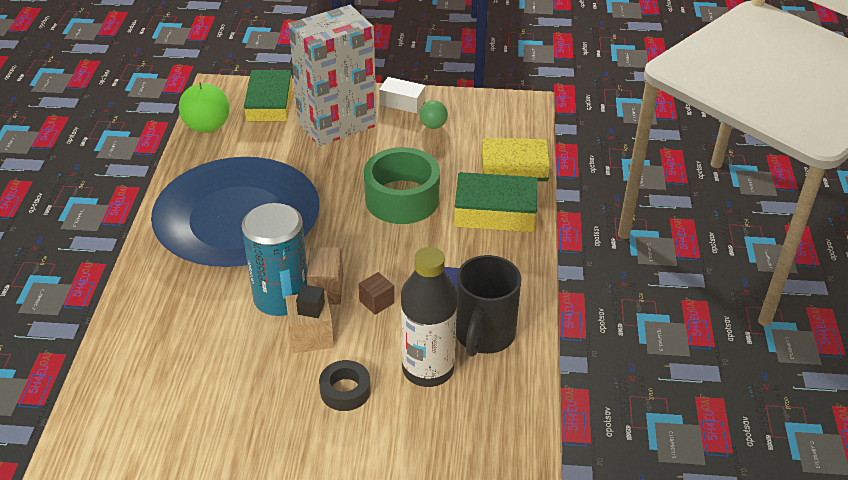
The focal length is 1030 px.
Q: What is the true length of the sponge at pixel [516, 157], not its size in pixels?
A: About 0.09m
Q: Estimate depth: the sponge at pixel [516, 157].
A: About 1.35m
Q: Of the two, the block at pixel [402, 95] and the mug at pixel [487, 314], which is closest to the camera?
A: The mug
